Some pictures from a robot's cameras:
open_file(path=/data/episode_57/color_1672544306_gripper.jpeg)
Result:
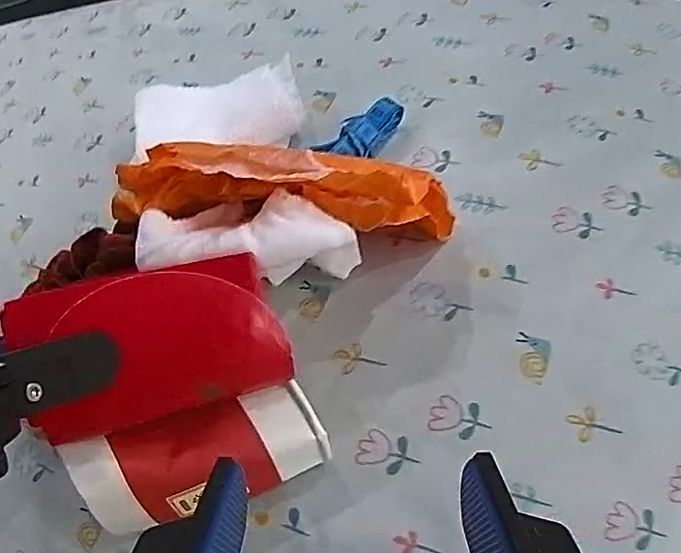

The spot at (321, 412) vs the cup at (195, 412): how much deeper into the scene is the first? approximately 4cm
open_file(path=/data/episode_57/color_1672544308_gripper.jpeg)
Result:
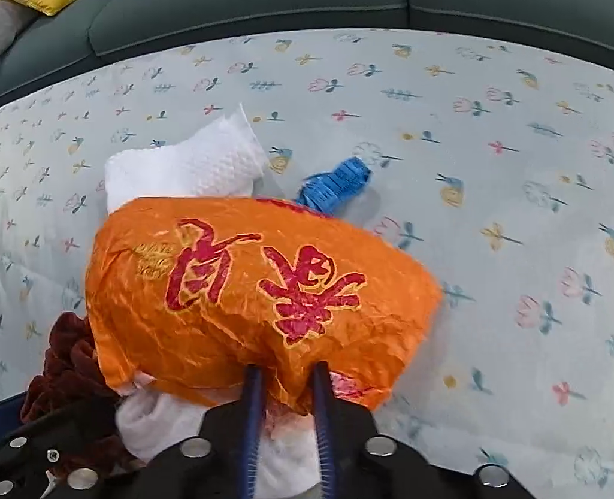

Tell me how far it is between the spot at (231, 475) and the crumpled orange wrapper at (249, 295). approximately 6cm
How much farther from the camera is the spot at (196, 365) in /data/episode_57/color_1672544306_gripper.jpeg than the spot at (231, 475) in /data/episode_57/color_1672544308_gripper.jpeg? 12cm
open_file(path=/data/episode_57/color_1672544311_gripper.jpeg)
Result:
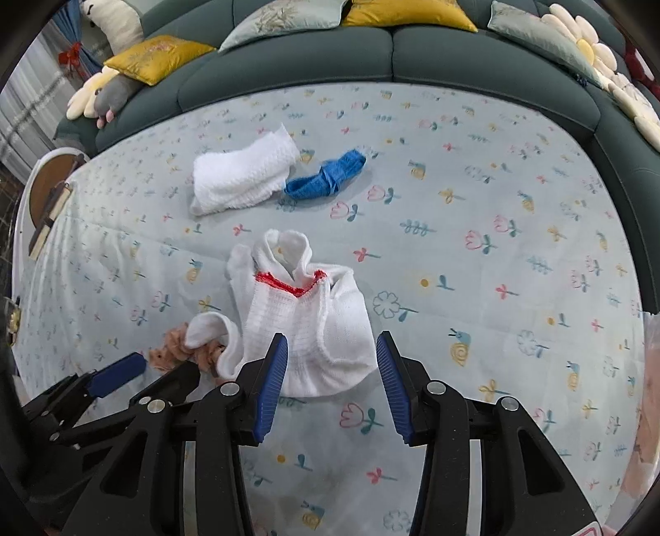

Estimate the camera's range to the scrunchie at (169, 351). approximately 14cm
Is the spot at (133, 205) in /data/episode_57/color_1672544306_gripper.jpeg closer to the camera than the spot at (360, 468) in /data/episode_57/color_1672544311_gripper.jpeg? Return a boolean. false
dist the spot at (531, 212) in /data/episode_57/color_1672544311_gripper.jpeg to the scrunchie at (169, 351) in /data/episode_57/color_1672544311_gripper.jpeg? approximately 29cm
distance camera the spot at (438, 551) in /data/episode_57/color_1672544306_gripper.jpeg approximately 19cm
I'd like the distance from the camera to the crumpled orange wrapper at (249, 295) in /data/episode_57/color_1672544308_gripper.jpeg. approximately 11cm
